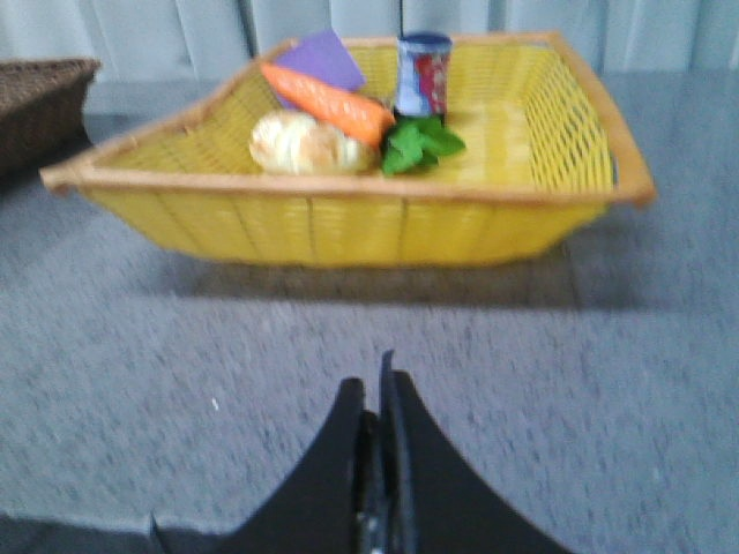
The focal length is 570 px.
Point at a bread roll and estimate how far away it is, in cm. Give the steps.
Pixel: (291, 143)
Edge pixels: (251, 140), (367, 146)
Size in pixels = √((367 − 251)² + (146 − 140)²) = 116 px
Actual size ≈ 8.6 cm
Depth = focal length × actual size ÷ size in pixels = 570 × 8.6 ÷ 116 = 42.3 cm
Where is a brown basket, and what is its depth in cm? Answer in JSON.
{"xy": [42, 91], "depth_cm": 50.3}
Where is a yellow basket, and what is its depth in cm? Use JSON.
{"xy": [545, 133], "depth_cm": 43.7}
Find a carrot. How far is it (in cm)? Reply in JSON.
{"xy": [363, 120], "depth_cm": 44.0}
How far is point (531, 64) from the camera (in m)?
0.562
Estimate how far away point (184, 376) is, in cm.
27.4
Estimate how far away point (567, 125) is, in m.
0.387
